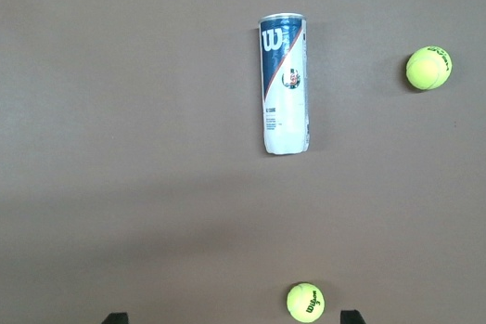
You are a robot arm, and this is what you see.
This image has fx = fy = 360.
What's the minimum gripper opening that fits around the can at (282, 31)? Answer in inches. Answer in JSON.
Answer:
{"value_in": 2.8}
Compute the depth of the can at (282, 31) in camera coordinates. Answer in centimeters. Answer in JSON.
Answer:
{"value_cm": 53.1}
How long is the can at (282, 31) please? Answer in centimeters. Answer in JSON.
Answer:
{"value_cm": 20.9}
